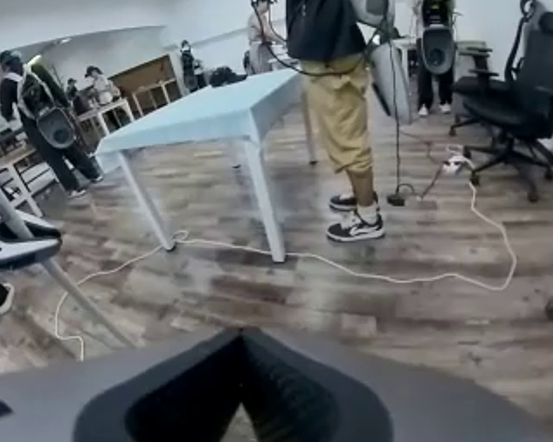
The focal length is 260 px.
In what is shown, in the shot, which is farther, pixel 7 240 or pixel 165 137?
pixel 165 137

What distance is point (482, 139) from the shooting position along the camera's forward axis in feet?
6.251

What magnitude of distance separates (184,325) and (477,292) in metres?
1.245

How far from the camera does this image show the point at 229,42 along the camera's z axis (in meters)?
4.742

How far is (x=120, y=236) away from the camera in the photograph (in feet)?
5.669

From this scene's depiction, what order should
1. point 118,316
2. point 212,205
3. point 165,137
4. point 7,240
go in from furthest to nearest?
point 212,205 > point 118,316 > point 165,137 > point 7,240

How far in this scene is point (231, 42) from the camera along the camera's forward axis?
473.9cm

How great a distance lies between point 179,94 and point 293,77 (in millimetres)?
5485

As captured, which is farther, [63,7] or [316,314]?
[63,7]

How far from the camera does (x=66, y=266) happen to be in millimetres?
1522

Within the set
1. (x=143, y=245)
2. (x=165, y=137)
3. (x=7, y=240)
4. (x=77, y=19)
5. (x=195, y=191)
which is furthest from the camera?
(x=77, y=19)

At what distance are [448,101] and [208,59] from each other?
4.867m

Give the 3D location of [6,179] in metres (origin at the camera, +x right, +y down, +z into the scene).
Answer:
(-4.109, -0.558, 2.740)

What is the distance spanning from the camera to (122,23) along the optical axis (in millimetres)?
3709

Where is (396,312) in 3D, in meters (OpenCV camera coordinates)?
(0.468, 0.359, 0.971)

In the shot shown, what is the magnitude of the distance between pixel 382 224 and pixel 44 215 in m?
3.275

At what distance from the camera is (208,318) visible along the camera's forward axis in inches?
43.15

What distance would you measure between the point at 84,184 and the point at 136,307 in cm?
249.4

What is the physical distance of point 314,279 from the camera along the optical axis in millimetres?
1181

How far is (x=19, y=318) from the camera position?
1.154 m

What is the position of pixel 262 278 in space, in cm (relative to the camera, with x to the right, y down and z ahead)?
(-6.3, 27.3, 123.4)

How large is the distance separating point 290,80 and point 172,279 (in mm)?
1242

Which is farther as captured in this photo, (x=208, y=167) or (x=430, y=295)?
(x=208, y=167)
